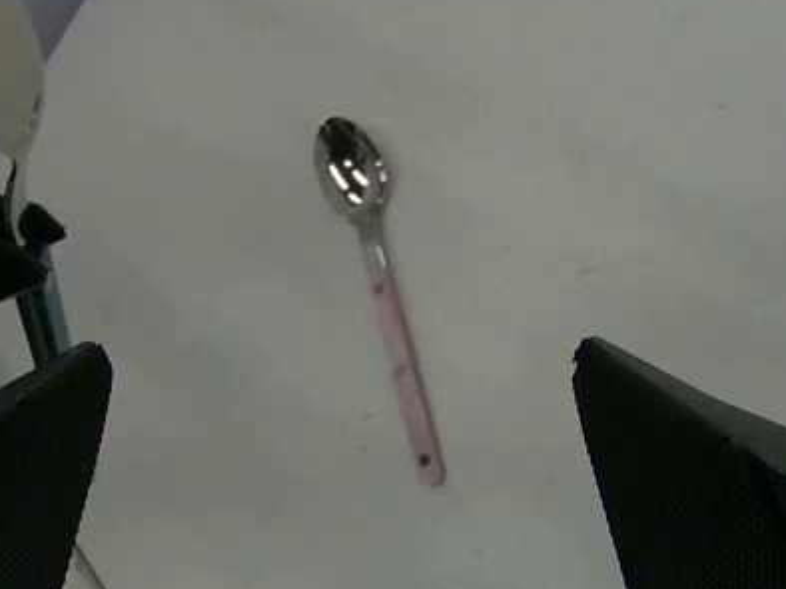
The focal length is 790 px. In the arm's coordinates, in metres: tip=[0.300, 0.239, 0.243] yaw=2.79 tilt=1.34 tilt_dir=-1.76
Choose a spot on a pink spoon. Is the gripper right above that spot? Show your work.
Pink spoon: pixel (399, 346)
Where the gripper would land: (658, 470)
Gap right in the picture ≈ -0.121 m
Gap up in the picture ≈ 0.072 m
Picture right, in the arm's axes = (cos(yaw), sin(yaw)) = (cos(2.79), sin(2.79)) = (-0.939, 0.344)
Picture up, in the arm's axes = (-sin(yaw), cos(yaw)) = (-0.344, -0.939)
Move = gap right · picture right + gap up · picture up = -0.121 · (-0.939, 0.344) + 0.072 · (-0.344, -0.939) = (0.089, -0.109) m
Target = tip + move = (0.300, 0.239) + (0.089, -0.109) = (0.389, 0.130) m
Length of the move = √(0.089² + (-0.109)²) = 0.141 m
Lined up (within 0.02 m)? 0.141 ≥ 0.02, so no
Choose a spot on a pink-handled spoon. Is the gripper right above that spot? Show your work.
Pink-handled spoon: pixel (390, 300)
Where the gripper would land: (658, 470)
Gap right in the picture ≈ -0.125 m
Gap up in the picture ≈ 0.098 m
Picture right, in the arm's axes = (cos(yaw), sin(yaw)) = (cos(2.79), sin(2.79)) = (-0.939, 0.344)
Picture up, in the arm's axes = (-sin(yaw), cos(yaw)) = (-0.344, -0.939)
Move = gap right · picture right + gap up · picture up = -0.125 · (-0.939, 0.344) + 0.098 · (-0.344, -0.939) = (0.084, -0.135) m
Target = tip + move = (0.300, 0.239) + (0.084, -0.135) = (0.384, 0.104) m
Length of the move = √(0.084² + (-0.135)²) = 0.159 m
Lined up (within 0.02 m)? 0.159 ≥ 0.02, so no
